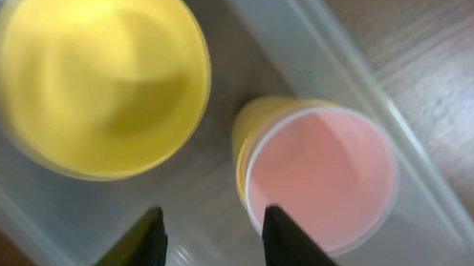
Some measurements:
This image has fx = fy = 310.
fingertips → the yellow bowl at column 95, row 64 (centimetres) = 16
